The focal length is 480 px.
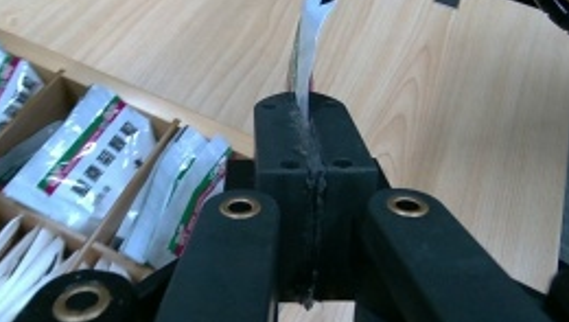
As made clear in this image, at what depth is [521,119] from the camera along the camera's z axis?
1.186 ft

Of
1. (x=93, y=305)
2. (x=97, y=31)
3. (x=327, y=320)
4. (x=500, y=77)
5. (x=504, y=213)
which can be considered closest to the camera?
(x=93, y=305)

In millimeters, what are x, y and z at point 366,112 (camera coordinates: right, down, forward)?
(59, -35, 347)

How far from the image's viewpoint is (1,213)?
0.218 metres

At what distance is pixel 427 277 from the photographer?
62mm

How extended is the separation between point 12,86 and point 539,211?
32.5 centimetres

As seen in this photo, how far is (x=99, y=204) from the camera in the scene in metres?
0.212

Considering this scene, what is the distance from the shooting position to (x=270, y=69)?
359 mm

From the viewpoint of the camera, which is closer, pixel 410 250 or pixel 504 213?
pixel 410 250

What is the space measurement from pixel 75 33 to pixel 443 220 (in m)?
0.353

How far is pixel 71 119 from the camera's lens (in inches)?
8.59

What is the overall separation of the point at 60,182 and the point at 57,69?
0.068 metres

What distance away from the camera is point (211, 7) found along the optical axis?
39.0 cm

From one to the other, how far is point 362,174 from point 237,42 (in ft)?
1.003

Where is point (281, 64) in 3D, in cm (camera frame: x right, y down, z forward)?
(-0.3, -7.4, 36.4)

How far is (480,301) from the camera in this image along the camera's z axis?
0.191ft

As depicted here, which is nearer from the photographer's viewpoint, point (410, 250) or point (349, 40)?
point (410, 250)
